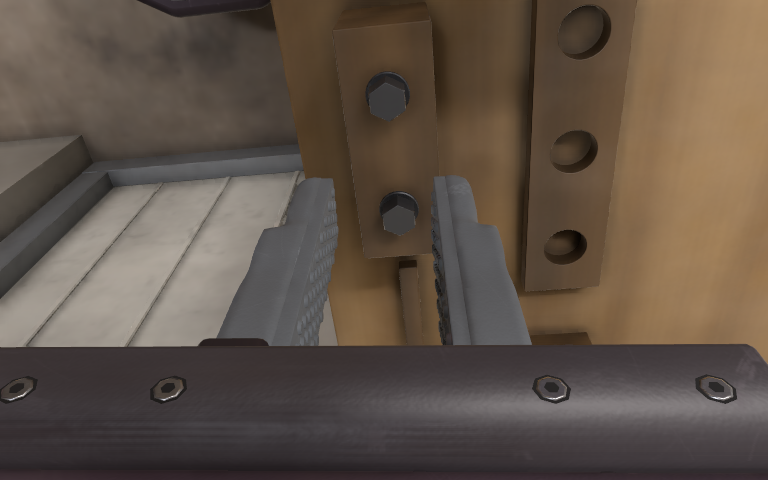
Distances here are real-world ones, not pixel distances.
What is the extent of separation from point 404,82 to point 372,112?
0.056 feet

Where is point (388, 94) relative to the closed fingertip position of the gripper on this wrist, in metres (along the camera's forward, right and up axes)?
(0.032, 0.002, 0.042)

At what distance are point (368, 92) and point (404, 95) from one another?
13 mm

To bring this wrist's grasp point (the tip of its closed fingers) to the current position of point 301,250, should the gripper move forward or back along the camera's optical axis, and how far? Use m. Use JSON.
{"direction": "back", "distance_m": 0.038}

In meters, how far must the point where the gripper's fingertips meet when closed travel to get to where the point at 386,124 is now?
0.061

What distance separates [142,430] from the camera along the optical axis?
66mm

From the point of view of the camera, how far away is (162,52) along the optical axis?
1.102 meters

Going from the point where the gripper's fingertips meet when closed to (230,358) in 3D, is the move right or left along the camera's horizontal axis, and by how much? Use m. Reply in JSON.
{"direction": "left", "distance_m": 0.022}

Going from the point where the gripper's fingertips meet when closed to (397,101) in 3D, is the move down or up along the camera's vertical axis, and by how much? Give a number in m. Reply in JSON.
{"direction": "up", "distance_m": 0.040}

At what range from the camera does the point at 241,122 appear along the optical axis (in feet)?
3.860

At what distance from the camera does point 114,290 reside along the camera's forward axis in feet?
2.745

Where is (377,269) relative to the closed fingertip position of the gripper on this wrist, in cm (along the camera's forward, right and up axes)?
(13.8, -0.4, -2.7)

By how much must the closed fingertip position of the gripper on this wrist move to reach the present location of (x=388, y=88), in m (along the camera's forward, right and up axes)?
(0.031, 0.002, 0.044)

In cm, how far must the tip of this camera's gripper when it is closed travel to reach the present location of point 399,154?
6.2

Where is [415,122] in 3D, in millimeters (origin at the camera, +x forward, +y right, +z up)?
(213, 12, 46)

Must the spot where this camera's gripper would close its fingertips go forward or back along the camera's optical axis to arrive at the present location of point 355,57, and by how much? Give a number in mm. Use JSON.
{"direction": "forward", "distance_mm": 36}

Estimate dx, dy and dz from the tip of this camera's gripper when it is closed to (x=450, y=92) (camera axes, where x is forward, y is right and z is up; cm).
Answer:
(8.5, 3.0, 5.7)

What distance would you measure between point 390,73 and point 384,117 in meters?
0.017

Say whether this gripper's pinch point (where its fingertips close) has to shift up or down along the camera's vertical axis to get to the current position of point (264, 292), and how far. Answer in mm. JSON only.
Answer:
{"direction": "down", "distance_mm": 21}

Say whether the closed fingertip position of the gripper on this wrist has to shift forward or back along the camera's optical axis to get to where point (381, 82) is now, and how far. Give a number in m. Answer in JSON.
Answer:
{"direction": "forward", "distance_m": 0.033}
